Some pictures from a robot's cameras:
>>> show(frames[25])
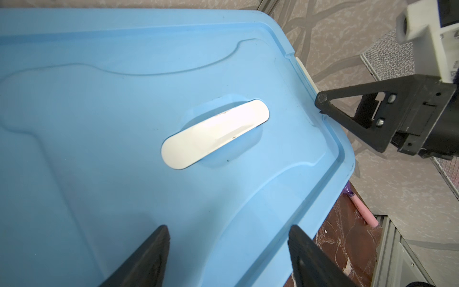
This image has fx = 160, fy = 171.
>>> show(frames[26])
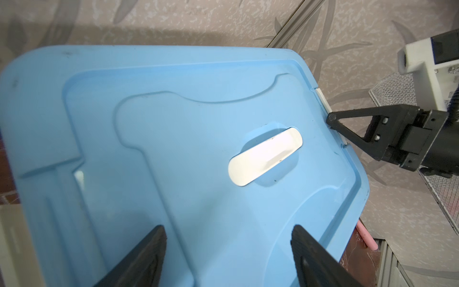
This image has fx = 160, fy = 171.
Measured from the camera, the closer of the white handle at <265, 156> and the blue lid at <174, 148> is the blue lid.
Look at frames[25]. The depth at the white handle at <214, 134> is 13.3 cm.
